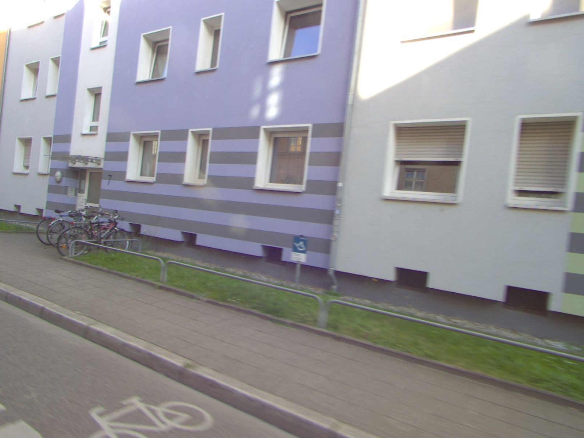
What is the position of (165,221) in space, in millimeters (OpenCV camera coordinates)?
(-3352, 50, 9426)

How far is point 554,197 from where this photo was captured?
18.8 ft

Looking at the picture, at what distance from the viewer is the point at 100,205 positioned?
1086 cm

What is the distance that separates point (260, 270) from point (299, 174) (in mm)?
2269

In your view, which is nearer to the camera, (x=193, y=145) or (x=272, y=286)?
(x=272, y=286)

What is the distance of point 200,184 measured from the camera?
30.6 ft

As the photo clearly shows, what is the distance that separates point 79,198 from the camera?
1228cm

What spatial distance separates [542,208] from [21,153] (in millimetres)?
16961

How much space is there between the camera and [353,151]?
6999 mm

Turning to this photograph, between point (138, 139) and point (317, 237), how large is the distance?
6574mm

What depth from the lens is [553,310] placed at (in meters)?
5.31

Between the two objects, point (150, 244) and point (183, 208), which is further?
point (150, 244)

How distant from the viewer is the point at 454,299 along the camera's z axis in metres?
6.11

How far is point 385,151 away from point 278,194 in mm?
2390

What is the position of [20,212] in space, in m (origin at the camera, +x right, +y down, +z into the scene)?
(-10.27, -0.21, 13.33)

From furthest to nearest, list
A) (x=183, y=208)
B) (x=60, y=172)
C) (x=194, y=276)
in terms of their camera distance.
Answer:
(x=60, y=172)
(x=183, y=208)
(x=194, y=276)

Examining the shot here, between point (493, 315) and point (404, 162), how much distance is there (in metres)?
3.03

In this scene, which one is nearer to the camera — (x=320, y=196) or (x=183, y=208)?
(x=320, y=196)

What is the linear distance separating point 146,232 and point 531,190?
8.73 metres

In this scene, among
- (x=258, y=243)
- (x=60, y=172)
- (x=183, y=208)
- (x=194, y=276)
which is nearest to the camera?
(x=194, y=276)

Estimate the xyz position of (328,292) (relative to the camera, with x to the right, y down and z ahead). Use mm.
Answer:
(693, 1370, 6925)

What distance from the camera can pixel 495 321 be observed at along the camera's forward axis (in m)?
5.81

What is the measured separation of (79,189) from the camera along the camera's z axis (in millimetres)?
12363
